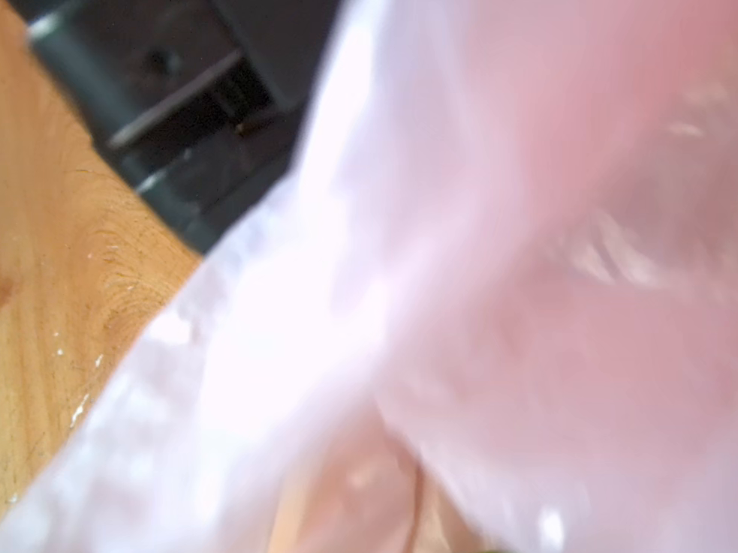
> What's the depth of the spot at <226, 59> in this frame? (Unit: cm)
It's about 9.5 cm away.
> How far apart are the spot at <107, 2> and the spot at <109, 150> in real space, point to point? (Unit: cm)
About 2.0 cm apart.
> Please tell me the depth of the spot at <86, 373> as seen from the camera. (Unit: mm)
Estimated at 237 mm.
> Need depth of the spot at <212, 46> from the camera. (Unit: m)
0.094 m.
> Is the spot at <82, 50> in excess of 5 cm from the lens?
Yes
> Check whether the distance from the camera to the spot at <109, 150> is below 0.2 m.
Yes
